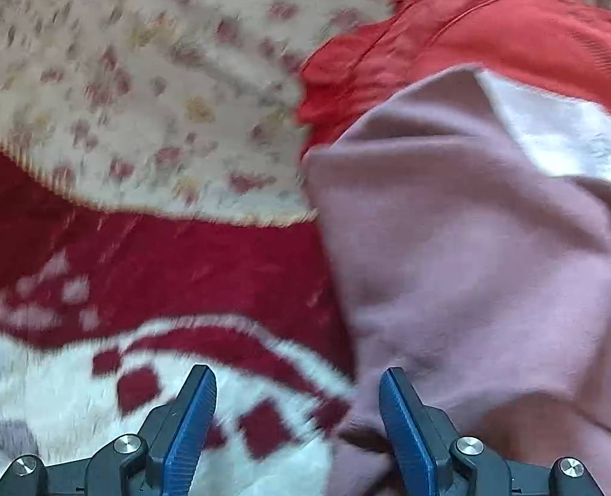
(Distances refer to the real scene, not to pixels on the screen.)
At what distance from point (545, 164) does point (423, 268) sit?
0.109 m

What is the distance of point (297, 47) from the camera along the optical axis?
284 mm

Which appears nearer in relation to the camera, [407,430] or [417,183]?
[407,430]

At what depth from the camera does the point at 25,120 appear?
0.836ft

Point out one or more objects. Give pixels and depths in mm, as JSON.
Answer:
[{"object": "plush red-and-white blanket", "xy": [4, 352], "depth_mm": 137}, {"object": "white inner panel", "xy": [592, 150], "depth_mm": 165}]

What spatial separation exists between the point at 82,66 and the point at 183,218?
0.247m

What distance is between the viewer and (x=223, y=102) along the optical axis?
306mm

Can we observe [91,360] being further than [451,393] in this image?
Yes

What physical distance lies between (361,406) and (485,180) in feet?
0.342

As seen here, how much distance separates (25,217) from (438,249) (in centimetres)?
27.3

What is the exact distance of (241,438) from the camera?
12.3cm

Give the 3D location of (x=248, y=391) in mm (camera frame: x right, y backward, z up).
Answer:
(-23, -138, -58)

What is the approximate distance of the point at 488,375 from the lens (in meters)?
0.100

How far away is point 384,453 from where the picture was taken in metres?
0.104

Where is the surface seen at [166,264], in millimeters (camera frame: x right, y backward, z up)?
(-79, -199, -8)

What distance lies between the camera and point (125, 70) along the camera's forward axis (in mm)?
304

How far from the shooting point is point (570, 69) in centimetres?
17.5

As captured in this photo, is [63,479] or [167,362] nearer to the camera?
[63,479]
